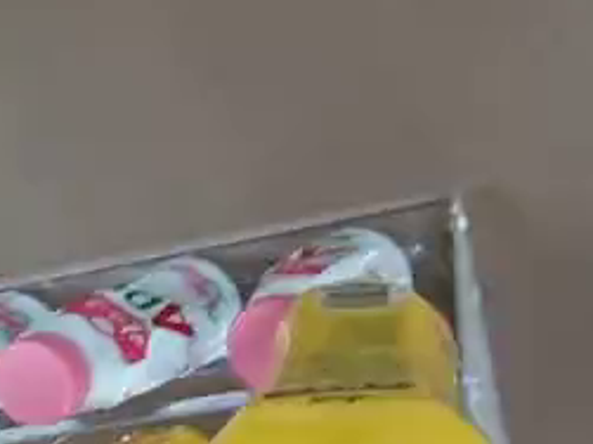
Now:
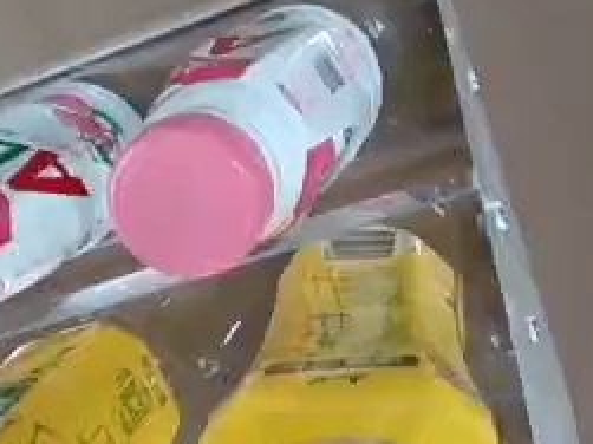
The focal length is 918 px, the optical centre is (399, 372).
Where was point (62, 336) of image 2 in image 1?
[158, 431]
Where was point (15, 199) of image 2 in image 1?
[153, 332]
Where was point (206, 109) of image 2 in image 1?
[294, 293]
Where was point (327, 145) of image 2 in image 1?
hidden
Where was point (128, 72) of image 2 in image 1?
[234, 259]
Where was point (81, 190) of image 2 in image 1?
[191, 333]
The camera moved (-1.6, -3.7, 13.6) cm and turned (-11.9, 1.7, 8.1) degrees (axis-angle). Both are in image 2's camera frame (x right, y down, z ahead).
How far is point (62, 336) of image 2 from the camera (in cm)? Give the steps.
Match in image 1: (158, 431)
Lens distortion: small
With the camera's turn undone = (158, 431) rotated by (11.9, -1.7, -8.1) degrees = (125, 276)
Disparity in x = 125 - 62 = 63 px
Pixels from centre = 125 - 399 = -274 px
Depth = (focal length * move right - pixels from centre * move ahead) / disparity = (918 * (-1.6) - (-274) * 13.6) / 63 = (-1468.8 - (-3726.4)) / 63 = 2257.6 / 63 = 35.8 cm
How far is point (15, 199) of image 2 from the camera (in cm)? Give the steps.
Match in image 1: (153, 332)
Lens distortion: small
With the camera's turn undone = (153, 332) rotated by (11.9, -1.7, -8.1) degrees = (99, 175)
Disparity in x = 99 - 15 = 84 px
Pixels from centre = 99 - 399 = -300 px
Depth = (focal length * move right - pixels from centre * move ahead) / disparity = (918 * (-1.6) - (-300) * 13.6) / 84 = (-1468.8 - (-4080)) / 84 = 2611.2 / 84 = 31.1 cm
